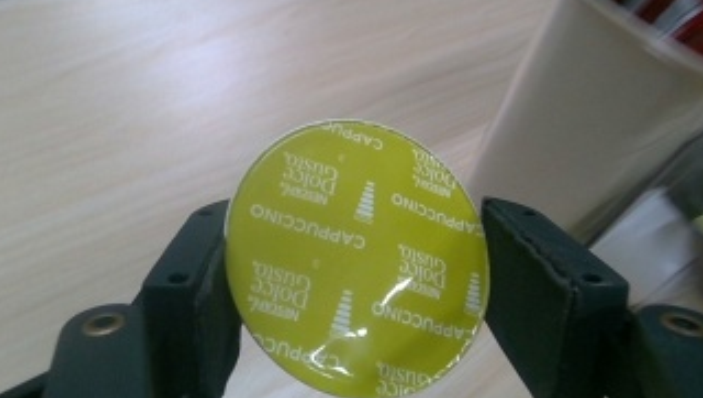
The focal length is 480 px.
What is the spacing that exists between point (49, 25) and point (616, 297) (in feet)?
1.307

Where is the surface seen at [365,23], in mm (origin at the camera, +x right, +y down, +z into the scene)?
(11, -148, 405)

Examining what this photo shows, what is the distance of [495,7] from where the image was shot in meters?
0.460

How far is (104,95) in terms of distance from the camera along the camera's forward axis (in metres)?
0.299

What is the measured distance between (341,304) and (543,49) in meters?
0.164

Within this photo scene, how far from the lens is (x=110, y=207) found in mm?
246

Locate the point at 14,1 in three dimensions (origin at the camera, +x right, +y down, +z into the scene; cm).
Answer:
(-26.0, -15.3, 34.7)

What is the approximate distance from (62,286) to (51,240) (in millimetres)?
29

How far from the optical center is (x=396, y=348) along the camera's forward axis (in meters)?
0.080

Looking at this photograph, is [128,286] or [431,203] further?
[128,286]

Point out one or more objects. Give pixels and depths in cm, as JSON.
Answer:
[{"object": "yellow-green coffee capsule", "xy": [354, 260], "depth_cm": 8.2}]

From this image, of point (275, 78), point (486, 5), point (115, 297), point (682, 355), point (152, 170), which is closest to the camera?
point (682, 355)

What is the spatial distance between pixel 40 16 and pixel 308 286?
37.7 cm

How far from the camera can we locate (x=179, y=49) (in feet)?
1.123

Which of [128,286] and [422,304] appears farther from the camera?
[128,286]

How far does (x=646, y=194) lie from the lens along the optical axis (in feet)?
0.689

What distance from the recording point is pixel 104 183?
25.5cm

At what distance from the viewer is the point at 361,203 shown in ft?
0.276
